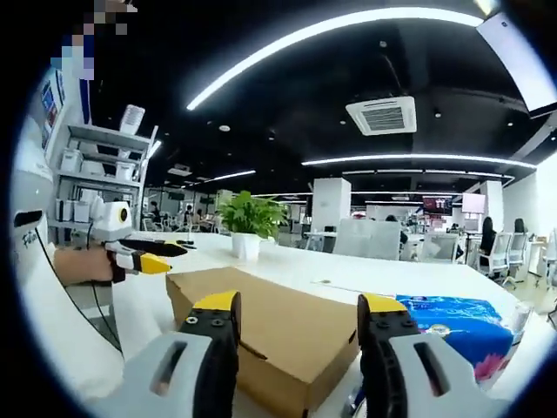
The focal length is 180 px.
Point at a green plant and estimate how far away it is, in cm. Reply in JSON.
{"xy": [246, 213], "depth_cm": 83.7}
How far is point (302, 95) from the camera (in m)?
2.254
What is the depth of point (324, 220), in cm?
564.2
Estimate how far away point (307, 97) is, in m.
2.302
